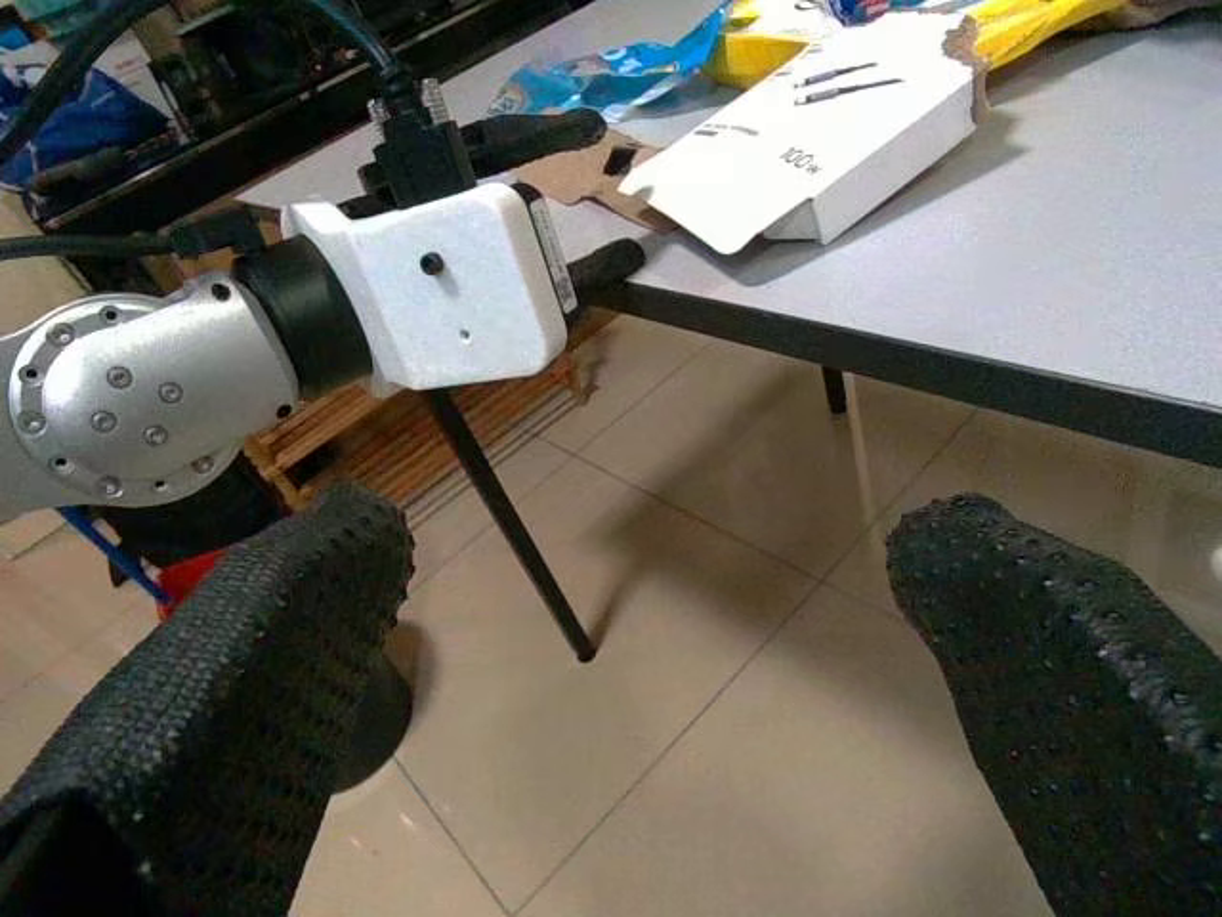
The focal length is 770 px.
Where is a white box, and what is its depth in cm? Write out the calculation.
Location: (774, 167)
Edge pixels: (692, 232), (972, 39)
Span in pixels = √((972 − 692)² + (232 − 39)²) = 340 px
Real span ≈ 11.5 cm
Distance = focal length × real span / span in pixels = 770 × 11.5 / 340 = 26.0 cm
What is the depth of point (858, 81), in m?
0.272
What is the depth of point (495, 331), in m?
0.193
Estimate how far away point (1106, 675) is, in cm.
6.4
